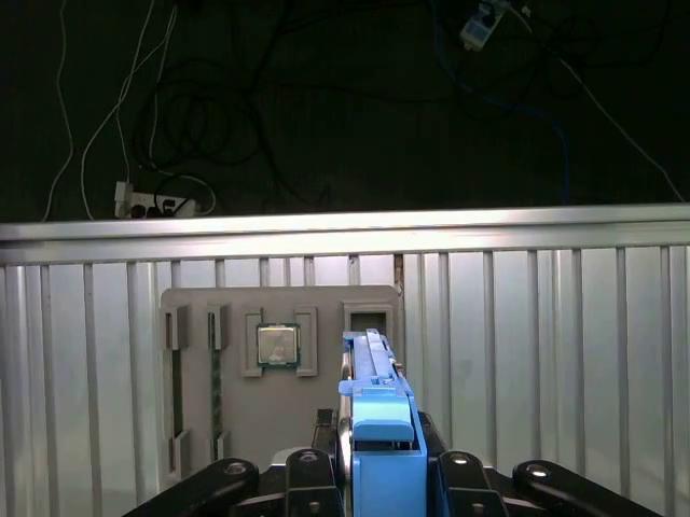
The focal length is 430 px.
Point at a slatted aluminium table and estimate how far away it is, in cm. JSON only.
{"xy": [539, 355], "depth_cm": 37.8}
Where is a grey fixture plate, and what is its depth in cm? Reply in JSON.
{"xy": [233, 431], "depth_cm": 36.9}
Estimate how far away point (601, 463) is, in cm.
37.8
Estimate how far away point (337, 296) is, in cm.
36.8
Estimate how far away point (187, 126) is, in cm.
120.4
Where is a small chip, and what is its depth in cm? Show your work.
Position in the image: (278, 345)
Endpoints: (257, 345), (299, 345)
Apparent size = 299 − 257 = 42 px
Real size ≈ 3.5 cm
Distance from the camera = focal length × real size ÷ apparent size = 430 × 3.5 ÷ 42 = 35.8 cm
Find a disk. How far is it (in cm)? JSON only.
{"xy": [378, 415], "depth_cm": 11.8}
